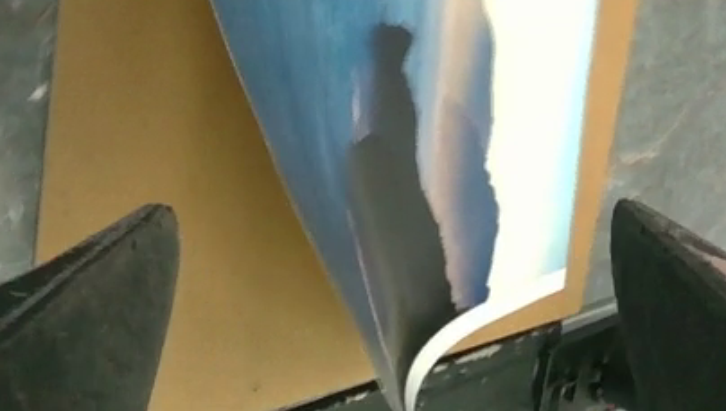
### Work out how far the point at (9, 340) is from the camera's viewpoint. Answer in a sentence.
The point at (9, 340) appears at a camera distance of 0.088 m.

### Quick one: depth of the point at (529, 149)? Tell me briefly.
The camera depth at the point at (529, 149) is 0.487 m.

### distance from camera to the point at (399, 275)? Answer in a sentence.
The point at (399, 275) appears at a camera distance of 0.430 m.

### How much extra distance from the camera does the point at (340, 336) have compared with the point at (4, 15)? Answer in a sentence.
The distance from the camera to the point at (340, 336) exceeds that to the point at (4, 15) by 0.156 m.

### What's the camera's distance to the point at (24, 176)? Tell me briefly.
The point at (24, 176) sits 0.279 m from the camera.

